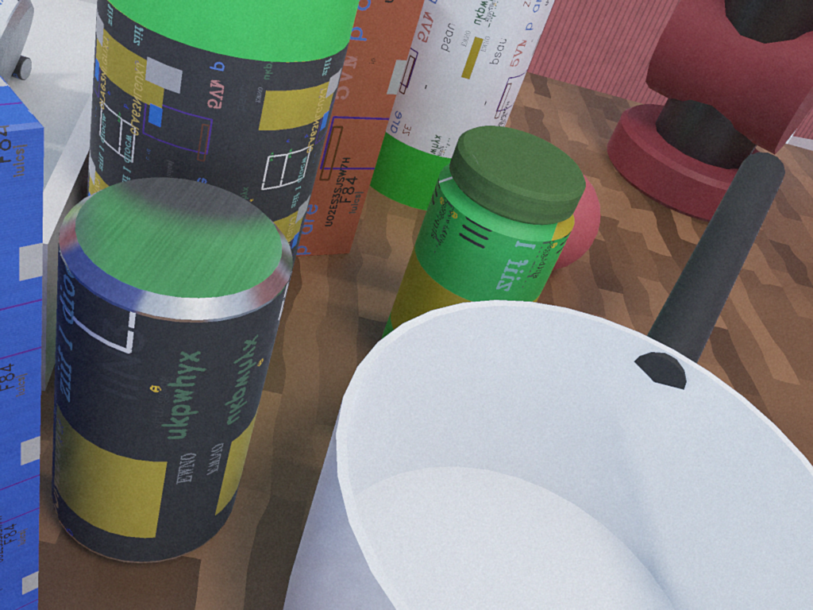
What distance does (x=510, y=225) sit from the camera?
0.331 meters

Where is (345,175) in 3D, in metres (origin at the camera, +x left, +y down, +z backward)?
(0.032, -0.067, -0.426)

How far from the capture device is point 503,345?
0.316 meters

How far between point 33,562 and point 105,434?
4.0 centimetres

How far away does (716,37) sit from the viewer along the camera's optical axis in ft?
1.902

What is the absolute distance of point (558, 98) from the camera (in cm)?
74.5

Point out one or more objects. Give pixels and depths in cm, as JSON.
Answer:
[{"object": "can", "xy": [159, 361], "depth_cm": 22.4}]

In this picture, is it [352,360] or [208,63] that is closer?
[208,63]

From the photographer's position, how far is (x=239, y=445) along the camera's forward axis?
0.272 meters

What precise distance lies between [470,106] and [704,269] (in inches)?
7.54

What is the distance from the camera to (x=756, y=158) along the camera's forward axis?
1.366 feet

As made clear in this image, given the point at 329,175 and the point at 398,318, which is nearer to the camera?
the point at 398,318

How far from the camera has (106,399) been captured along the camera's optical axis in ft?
0.771

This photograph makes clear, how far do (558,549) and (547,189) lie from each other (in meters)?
0.148

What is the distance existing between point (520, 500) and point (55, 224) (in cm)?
21.8

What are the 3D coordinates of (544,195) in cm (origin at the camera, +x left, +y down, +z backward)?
(-5.5, -4.3, -32.4)

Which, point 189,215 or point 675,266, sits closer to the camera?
point 189,215

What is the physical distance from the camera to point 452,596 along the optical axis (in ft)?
1.011
